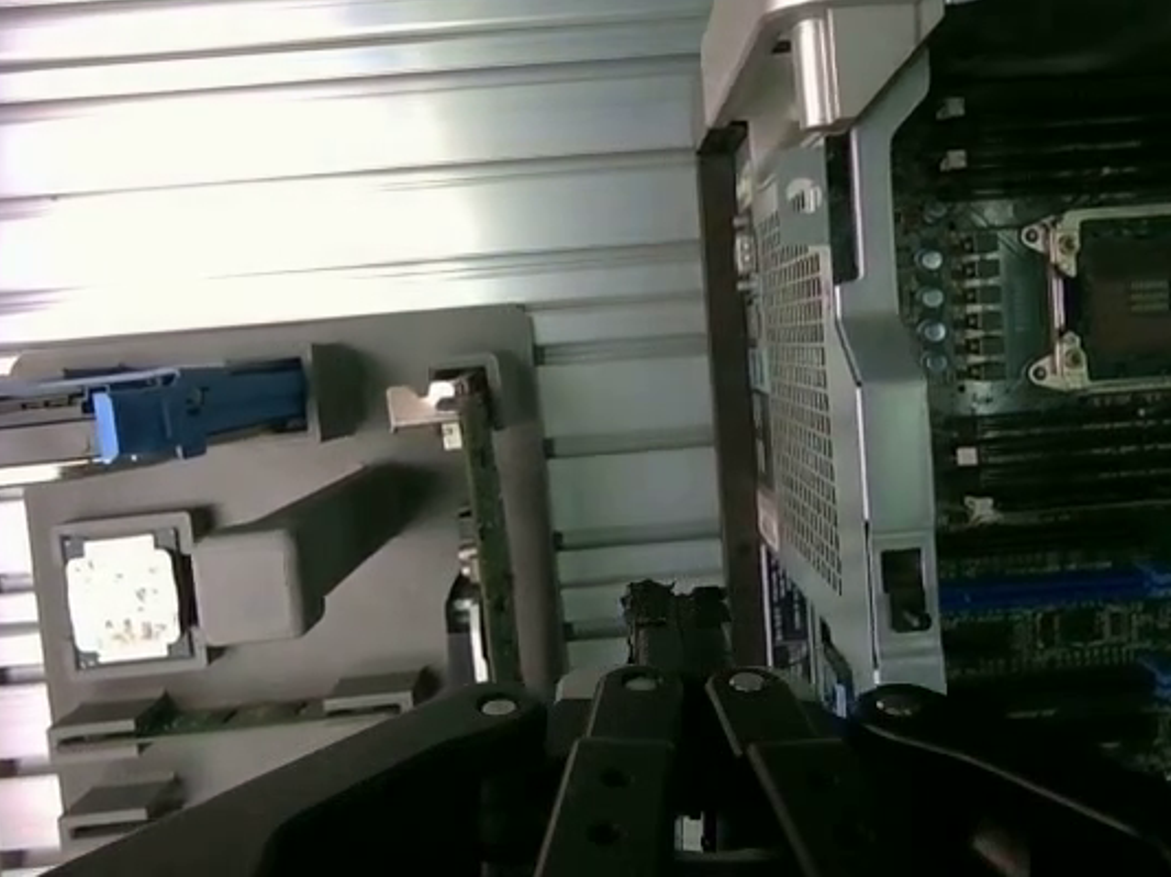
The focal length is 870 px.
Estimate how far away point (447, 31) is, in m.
0.36
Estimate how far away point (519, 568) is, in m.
0.37
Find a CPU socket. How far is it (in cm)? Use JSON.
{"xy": [1150, 282], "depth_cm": 35.0}
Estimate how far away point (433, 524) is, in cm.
36.4
